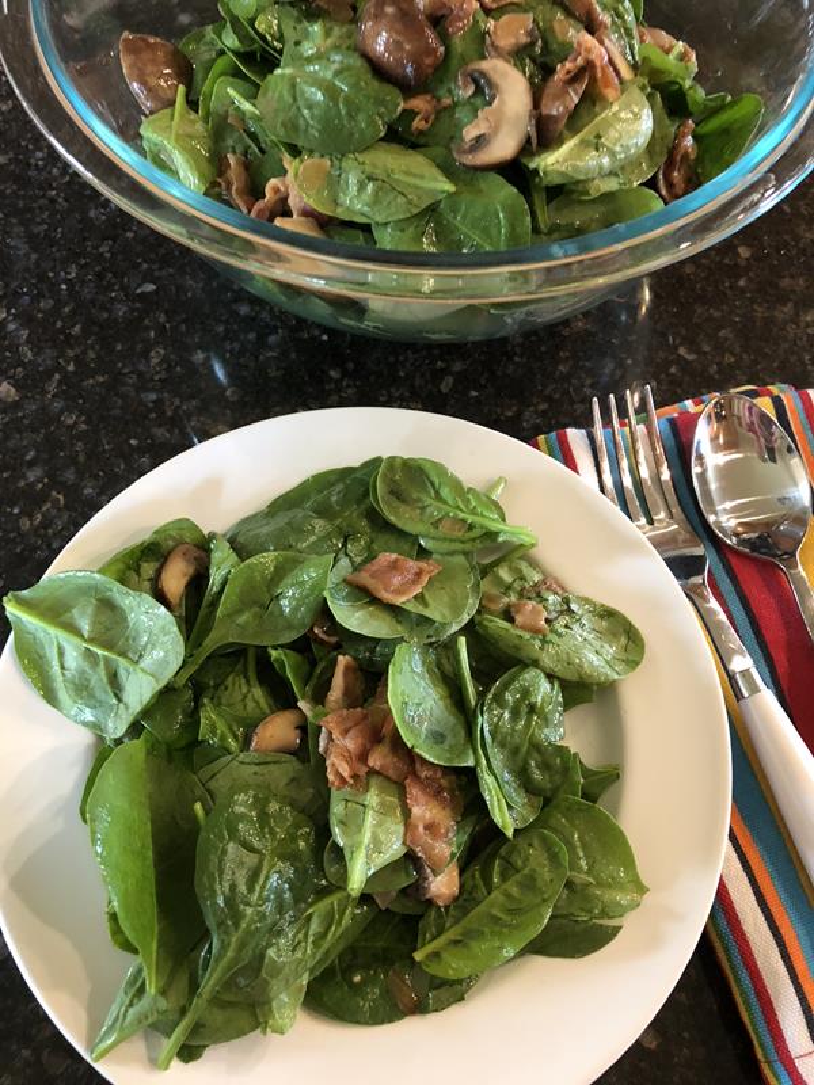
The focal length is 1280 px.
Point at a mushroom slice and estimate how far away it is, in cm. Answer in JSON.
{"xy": [495, 115], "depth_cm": 47.1}
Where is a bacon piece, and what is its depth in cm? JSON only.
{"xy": [432, 813], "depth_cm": 44.5}
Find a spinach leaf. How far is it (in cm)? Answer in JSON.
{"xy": [246, 889], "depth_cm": 42.1}
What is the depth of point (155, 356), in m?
0.597
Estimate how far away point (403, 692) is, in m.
0.449
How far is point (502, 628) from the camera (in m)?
0.474
